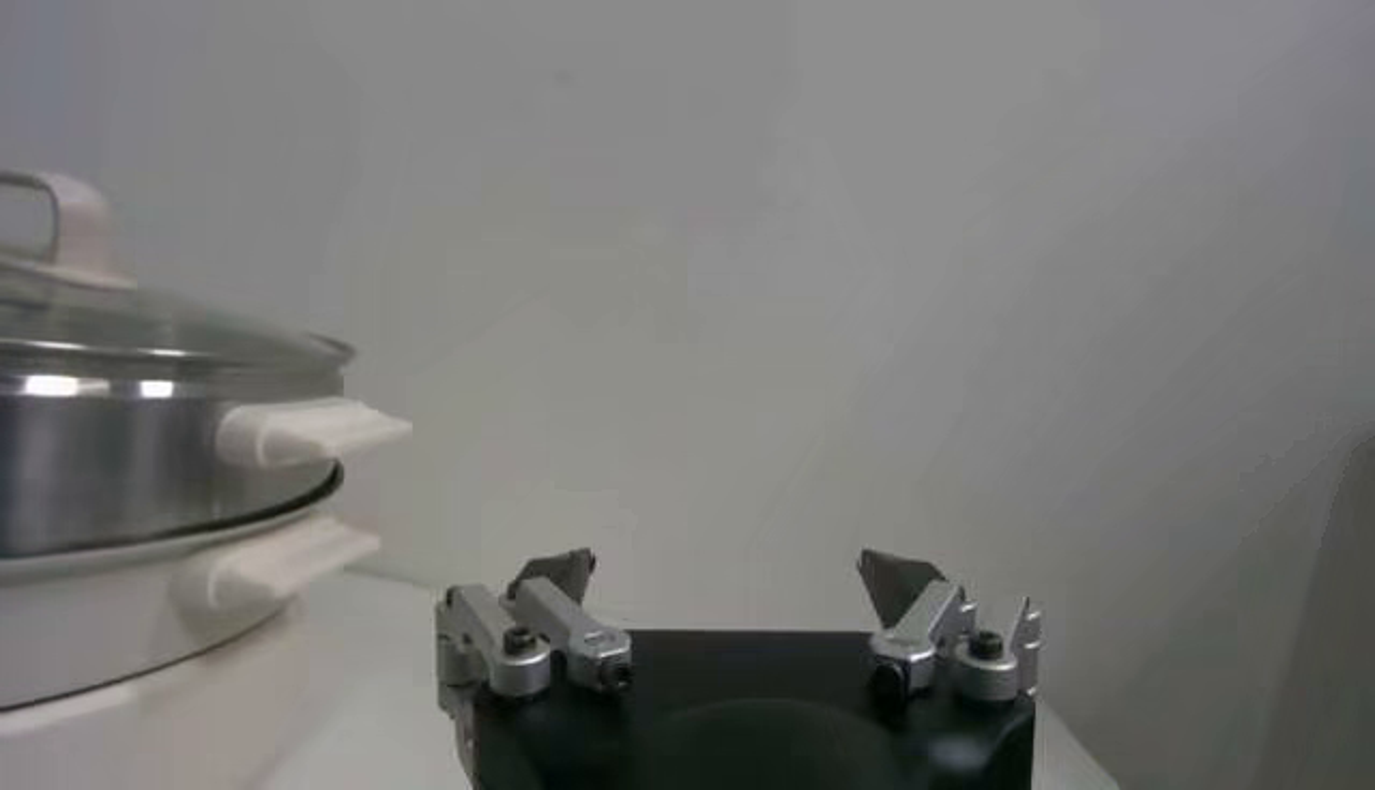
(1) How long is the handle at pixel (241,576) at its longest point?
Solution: 8.5 cm
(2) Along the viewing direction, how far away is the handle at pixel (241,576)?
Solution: 28.1 cm
